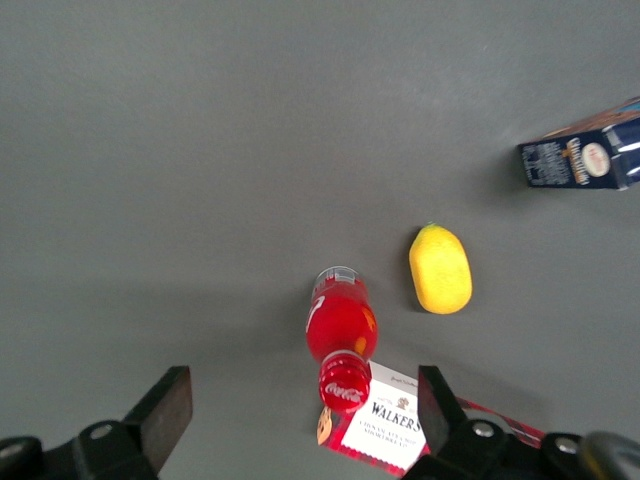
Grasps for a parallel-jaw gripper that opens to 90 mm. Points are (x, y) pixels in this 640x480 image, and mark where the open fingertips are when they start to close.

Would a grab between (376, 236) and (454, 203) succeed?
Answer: No

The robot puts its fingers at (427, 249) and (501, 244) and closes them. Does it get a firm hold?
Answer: No

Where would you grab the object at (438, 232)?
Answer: [[399, 274], [469, 258]]

